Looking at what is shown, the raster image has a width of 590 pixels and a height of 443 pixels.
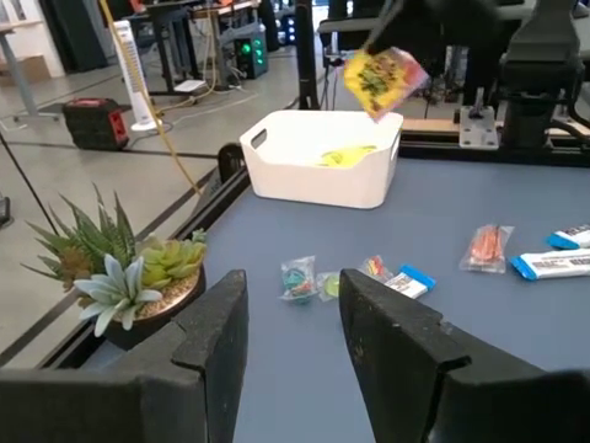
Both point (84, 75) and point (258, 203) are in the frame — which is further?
point (84, 75)

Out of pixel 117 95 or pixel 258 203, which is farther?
pixel 117 95

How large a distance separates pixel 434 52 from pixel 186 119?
11.556 feet

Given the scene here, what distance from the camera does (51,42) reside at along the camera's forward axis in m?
5.197

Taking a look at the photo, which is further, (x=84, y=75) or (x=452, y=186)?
(x=84, y=75)

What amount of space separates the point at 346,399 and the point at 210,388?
25.1cm

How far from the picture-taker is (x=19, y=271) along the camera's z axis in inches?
73.17

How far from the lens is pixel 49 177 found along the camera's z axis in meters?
2.804

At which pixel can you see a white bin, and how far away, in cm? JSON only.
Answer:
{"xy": [320, 172], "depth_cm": 48.9}

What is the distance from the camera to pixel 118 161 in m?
2.942

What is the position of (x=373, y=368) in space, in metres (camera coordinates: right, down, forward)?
(0.016, 0.031, 0.085)

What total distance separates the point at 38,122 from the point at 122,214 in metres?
4.708

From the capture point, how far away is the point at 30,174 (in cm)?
290.5

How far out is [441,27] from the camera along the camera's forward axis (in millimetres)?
365

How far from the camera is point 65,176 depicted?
2.799 meters

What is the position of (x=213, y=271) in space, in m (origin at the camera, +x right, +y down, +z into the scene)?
(-0.088, 0.053, 0.418)

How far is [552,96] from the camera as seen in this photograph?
53.0 cm

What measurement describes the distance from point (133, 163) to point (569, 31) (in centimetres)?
285.5
